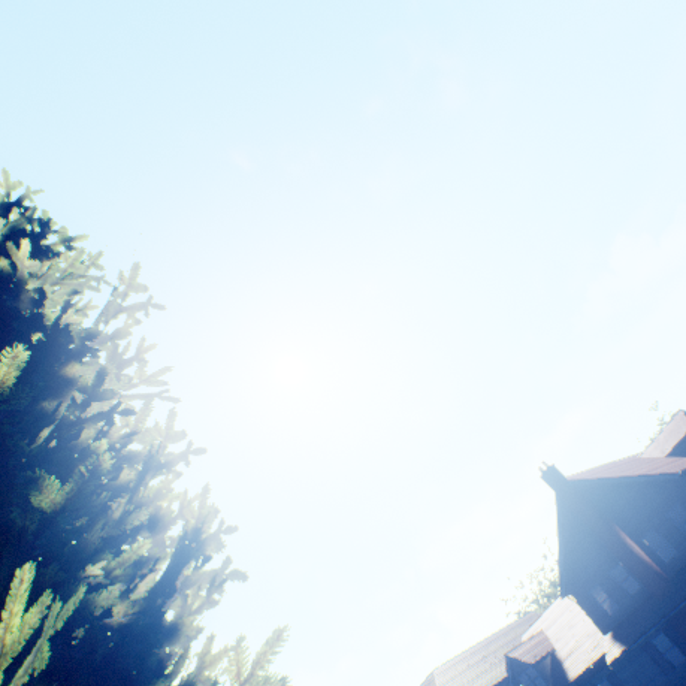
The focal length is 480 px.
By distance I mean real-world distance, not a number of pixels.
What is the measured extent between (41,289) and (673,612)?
27696mm

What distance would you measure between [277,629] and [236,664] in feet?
0.92

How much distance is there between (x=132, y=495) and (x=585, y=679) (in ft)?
91.9

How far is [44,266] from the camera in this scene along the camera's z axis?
632 centimetres

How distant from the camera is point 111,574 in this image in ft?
9.66

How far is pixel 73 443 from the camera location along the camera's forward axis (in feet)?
13.3

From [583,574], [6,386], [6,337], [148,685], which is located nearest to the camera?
[148,685]

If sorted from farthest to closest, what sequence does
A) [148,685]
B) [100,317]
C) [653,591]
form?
[653,591] → [100,317] → [148,685]

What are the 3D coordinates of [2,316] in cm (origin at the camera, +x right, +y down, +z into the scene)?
(-282, -19, 443)

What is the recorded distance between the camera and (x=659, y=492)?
22.3m

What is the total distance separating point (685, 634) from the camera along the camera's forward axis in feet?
67.2

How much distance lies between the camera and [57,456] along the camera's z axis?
3379 millimetres

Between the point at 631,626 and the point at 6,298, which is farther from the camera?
the point at 631,626

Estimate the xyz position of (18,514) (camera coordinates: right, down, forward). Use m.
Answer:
(-1.85, 1.02, 2.93)

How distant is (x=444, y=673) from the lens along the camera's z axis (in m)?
41.6

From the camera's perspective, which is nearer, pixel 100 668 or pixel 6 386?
pixel 100 668

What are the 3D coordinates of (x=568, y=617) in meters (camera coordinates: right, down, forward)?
(15.32, 18.69, 29.35)

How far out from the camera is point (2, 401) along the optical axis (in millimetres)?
3044

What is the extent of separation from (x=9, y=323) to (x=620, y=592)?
2992 centimetres

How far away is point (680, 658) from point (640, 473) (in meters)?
9.48

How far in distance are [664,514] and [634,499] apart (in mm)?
1561

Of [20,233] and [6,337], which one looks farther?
[20,233]

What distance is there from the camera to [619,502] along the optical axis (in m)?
24.0
